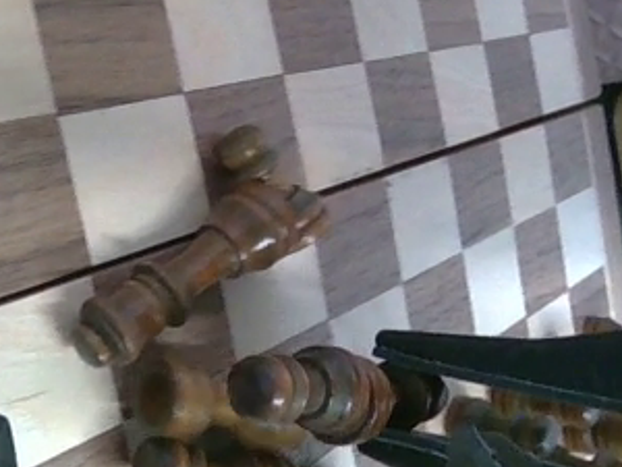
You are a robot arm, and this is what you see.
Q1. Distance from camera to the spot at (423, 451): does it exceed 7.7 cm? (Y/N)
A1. Y

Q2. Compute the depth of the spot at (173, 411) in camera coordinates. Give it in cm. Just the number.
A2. 14.3

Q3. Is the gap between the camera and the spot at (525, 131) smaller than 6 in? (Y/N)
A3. N

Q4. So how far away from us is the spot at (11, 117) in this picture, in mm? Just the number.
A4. 135

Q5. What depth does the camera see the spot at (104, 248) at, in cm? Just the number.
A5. 14.9

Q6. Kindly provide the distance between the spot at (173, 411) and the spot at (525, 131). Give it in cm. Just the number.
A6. 17.1

